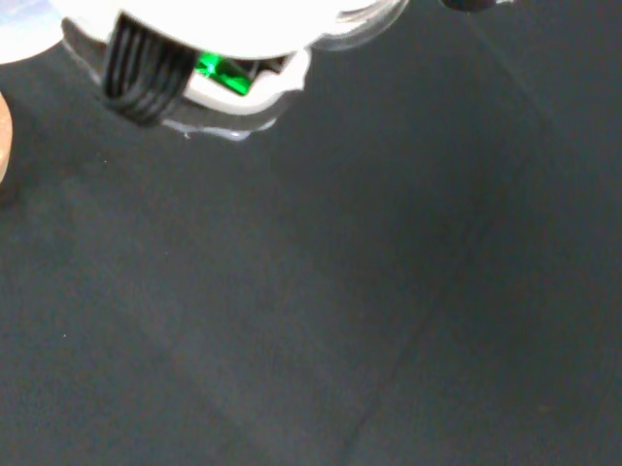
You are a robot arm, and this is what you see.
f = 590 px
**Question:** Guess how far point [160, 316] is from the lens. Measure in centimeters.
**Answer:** about 31.9 centimeters

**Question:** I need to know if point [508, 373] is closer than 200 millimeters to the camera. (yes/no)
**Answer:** no

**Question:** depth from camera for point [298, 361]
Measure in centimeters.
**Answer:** about 35.1 centimeters

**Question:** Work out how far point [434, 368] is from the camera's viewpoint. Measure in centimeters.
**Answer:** about 39.9 centimeters

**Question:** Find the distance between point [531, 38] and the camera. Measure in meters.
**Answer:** about 0.581 meters

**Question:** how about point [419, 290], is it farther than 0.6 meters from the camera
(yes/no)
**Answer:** no

